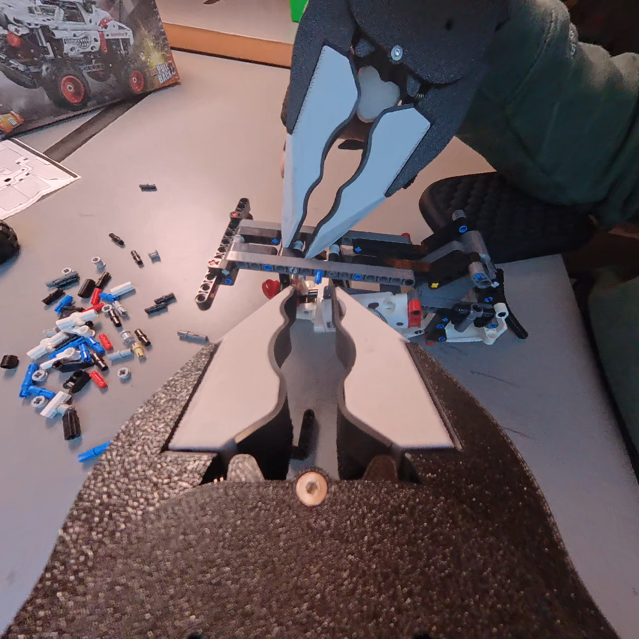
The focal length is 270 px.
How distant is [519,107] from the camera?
0.717 ft

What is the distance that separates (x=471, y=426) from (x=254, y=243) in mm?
163

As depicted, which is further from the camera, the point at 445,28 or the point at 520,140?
the point at 520,140

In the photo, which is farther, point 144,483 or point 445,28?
point 445,28

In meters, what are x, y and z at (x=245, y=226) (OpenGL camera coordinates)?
(-0.050, 0.064, -0.183)

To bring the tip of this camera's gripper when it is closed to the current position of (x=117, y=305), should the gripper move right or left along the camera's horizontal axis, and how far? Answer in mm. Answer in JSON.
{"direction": "left", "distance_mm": 165}

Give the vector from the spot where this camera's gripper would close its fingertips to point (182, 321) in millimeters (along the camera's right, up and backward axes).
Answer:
(-113, -16, -69)

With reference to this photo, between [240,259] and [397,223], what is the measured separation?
0.20m

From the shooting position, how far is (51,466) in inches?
6.52

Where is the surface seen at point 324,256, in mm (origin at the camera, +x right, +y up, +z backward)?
(4, 42, -179)

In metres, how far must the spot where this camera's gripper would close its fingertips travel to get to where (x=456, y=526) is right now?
0.12

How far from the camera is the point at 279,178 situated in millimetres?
329

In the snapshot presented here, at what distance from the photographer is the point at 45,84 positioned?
1.089 feet

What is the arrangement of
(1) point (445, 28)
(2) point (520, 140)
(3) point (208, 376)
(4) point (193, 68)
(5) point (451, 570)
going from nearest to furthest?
(5) point (451, 570), (3) point (208, 376), (1) point (445, 28), (2) point (520, 140), (4) point (193, 68)

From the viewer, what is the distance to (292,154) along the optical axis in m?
0.15

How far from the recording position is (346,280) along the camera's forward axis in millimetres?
183

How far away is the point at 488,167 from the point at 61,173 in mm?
527

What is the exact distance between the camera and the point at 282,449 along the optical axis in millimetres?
173

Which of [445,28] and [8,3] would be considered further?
[8,3]

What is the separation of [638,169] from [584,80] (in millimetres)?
102

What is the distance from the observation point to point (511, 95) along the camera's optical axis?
0.21 m

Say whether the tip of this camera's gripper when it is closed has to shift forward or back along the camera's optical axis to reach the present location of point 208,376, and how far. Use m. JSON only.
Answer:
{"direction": "back", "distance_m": 0.071}

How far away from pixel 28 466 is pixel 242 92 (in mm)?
541

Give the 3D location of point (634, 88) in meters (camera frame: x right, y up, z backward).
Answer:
(0.254, 0.186, -0.216)

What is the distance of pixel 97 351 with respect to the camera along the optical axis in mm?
201

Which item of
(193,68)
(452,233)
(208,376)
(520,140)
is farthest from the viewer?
(193,68)

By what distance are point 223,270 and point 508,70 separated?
25.2 centimetres
